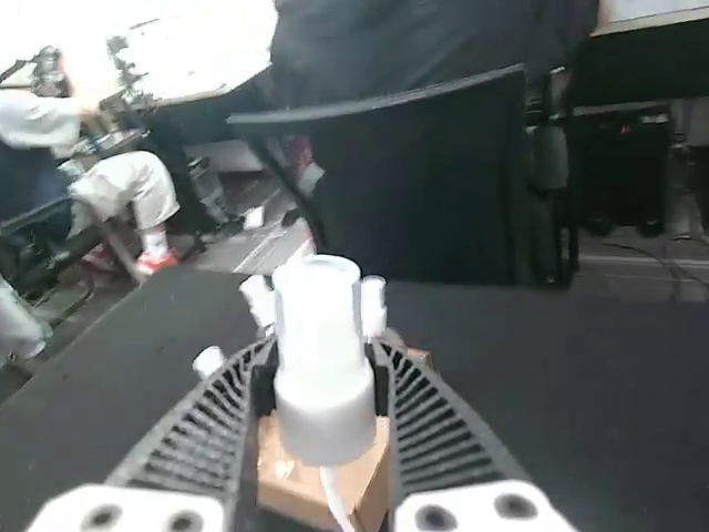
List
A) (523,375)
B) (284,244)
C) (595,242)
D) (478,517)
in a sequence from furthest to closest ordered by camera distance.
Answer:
(284,244), (595,242), (523,375), (478,517)

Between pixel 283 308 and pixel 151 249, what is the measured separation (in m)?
2.102

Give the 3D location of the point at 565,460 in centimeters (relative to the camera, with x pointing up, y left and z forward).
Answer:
(-14.0, -14.6, 36.1)

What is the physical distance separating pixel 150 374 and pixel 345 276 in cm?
50.8

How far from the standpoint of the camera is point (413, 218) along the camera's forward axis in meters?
0.704

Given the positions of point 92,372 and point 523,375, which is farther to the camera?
point 92,372

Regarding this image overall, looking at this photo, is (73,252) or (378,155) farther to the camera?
(73,252)

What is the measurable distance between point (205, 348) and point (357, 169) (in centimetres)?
29.9

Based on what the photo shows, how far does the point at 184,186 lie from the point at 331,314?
2.264m

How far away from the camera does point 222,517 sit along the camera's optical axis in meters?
0.074

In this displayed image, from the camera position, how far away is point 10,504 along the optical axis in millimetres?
463

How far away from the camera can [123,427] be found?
0.503 metres

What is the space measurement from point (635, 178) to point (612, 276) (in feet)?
0.918

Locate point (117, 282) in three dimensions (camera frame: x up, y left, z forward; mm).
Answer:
(-66, 1035, 2119)

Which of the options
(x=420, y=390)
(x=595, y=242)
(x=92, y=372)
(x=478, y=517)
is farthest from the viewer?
(x=595, y=242)

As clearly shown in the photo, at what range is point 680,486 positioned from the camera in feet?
1.077

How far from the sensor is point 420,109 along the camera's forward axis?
584mm

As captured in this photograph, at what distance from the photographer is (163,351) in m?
0.575

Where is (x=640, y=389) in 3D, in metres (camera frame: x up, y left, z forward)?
(-0.095, -0.214, 0.387)

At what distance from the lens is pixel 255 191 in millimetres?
2507

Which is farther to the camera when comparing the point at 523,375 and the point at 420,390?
the point at 523,375

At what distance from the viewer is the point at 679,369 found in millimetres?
390

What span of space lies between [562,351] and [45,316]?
7.146ft
